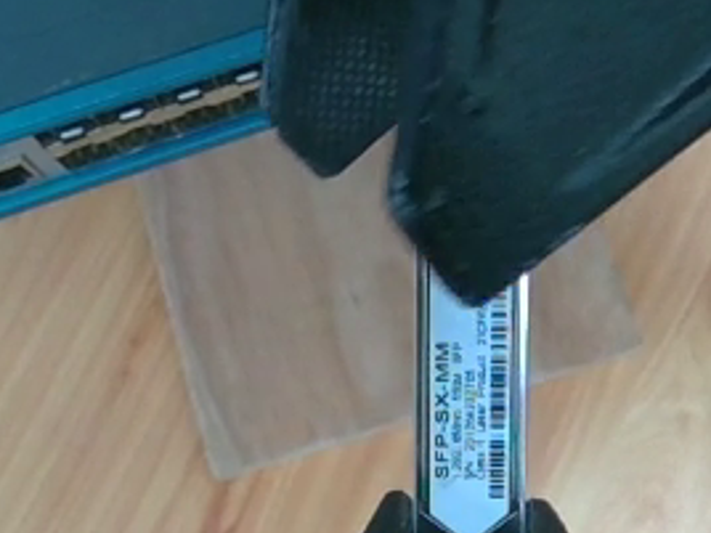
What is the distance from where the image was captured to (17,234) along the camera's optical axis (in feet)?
1.87

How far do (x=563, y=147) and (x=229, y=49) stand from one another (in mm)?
168

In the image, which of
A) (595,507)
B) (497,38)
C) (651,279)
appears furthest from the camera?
(651,279)

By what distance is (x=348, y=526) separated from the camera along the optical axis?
19.81 inches

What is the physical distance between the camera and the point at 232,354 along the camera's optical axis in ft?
1.72

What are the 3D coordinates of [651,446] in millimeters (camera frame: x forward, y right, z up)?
(499, 147, -89)

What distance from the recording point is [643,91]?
0.265ft

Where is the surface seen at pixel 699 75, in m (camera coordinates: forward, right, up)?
(0.082, 0.027, 0.015)

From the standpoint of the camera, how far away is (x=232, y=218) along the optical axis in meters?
0.55

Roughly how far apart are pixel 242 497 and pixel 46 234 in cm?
17.5

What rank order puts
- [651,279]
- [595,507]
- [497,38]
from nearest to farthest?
[497,38] < [595,507] < [651,279]

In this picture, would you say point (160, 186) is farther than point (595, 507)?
Yes

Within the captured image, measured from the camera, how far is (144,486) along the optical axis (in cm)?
52.0

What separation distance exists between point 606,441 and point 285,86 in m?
0.41

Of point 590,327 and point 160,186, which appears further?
point 160,186

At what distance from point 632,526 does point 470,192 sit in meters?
0.45

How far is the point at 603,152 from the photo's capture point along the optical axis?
0.08 m

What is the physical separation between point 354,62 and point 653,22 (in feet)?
0.17

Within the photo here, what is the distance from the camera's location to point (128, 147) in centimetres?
26.7

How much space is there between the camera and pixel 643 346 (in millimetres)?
515

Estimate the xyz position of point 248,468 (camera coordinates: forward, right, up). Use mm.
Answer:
(507, -52, -99)

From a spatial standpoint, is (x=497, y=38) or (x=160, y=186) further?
(x=160, y=186)
